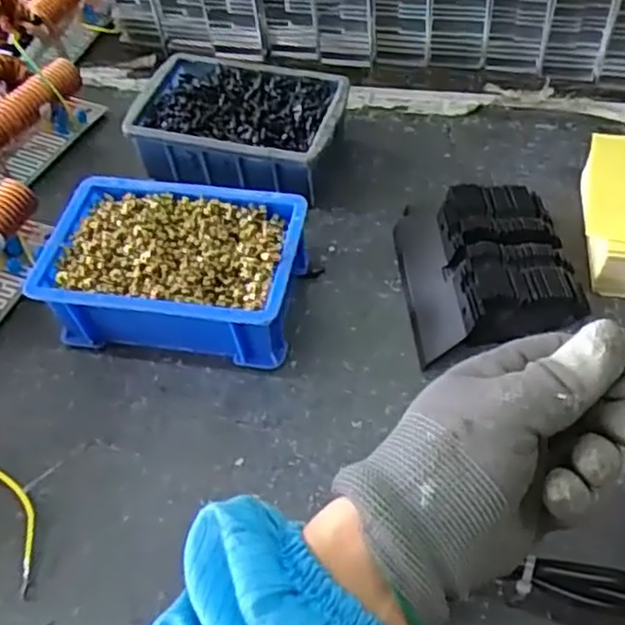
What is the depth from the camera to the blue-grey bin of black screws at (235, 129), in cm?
51.5
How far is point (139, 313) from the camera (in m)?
0.403
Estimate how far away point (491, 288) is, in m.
0.426
